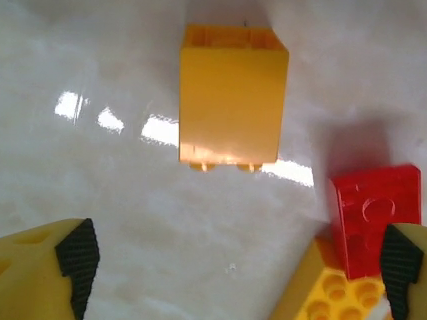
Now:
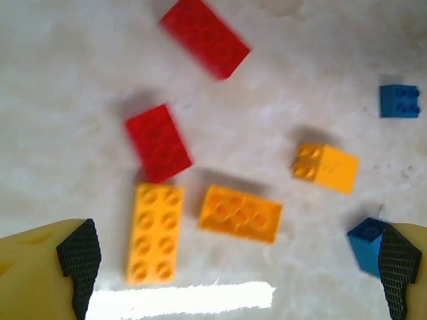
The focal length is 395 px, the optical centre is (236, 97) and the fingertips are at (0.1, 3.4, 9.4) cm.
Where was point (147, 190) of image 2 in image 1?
[336, 279]
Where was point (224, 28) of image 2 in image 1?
out of view
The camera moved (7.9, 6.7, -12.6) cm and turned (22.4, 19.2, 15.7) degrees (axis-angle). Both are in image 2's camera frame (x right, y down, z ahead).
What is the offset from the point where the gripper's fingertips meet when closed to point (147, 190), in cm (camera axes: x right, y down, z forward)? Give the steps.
Match in image 1: (336, 279)
Lens distortion: small
With the camera's turn undone = (336, 279) rotated by (-22.4, -19.2, -15.7) degrees = (291, 472)
Parallax in y = 472 - 190 = 282 px
Pixels from centre = 472 - 97 = 375 px
Depth = (focal length * move down - pixels from centre * move ahead) / parallax = (395 * 6.7 - 375 * (-12.6)) / 282 = (2646.5 - (-4725)) / 282 = 7371.5 / 282 = 26.1 cm
Right of the camera = (x - centre x) * depth / focal length = (147 - 236) * 26.1 / 395 = -5.9 cm
Down from the camera = (y - centre y) * depth / focal length = (190 - 97) * 26.1 / 395 = 6.1 cm
Offset = (right, down, depth) - fingertips = (-5.9, 6.1, 26.1) - (0.1, 3.4, 9.4) = (-6.0, 2.7, 16.7) cm
Is that point where the fingertips would close? no
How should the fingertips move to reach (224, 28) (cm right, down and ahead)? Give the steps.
Match in image 1: out of view, so can't triangulate
Estimated depth: about 29.1 cm
Right of the camera = (x - centre x) * depth / focal length = (224 - 236) * 29.1 / 395 = -0.9 cm
Down from the camera = (y - centre y) * depth / focal length = (28 - 97) * 29.1 / 395 = -5.1 cm
Offset = (right, down, depth) - fingertips = (-0.9, -5.1, 29.1) - (0.1, 3.4, 9.4) = (-1.0, -8.5, 19.7) cm
Is that point where the fingertips would close? no
